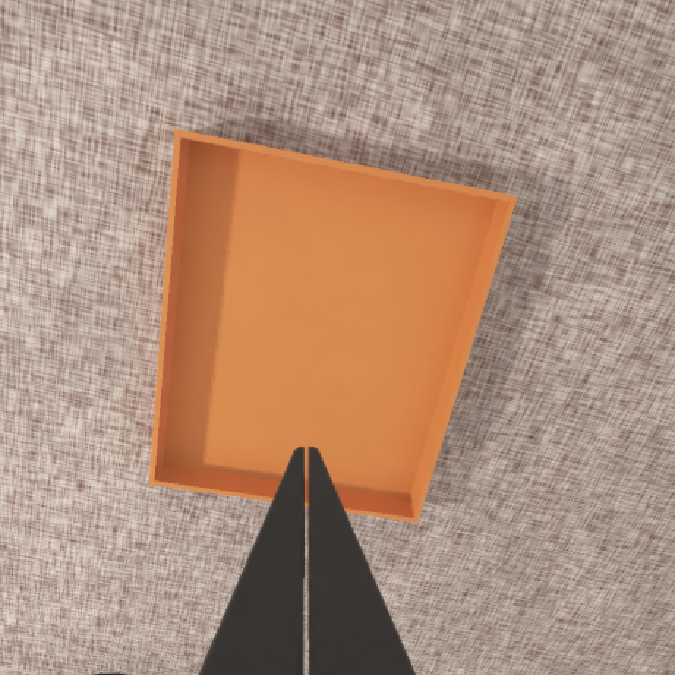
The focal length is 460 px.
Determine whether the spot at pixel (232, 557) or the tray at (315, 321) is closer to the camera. The tray at (315, 321)
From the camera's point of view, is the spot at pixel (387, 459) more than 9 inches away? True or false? True
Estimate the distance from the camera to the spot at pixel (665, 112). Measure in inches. Roughly 10.2 inches
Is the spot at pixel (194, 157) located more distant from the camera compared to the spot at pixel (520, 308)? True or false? False
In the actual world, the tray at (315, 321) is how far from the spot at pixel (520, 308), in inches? Roughly 5.0 inches
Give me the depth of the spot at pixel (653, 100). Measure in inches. Roughly 10.1 inches
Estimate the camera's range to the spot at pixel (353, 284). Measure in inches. Roughly 11.0 inches
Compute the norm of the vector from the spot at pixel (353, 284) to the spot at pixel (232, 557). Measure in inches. Roughly 8.9 inches
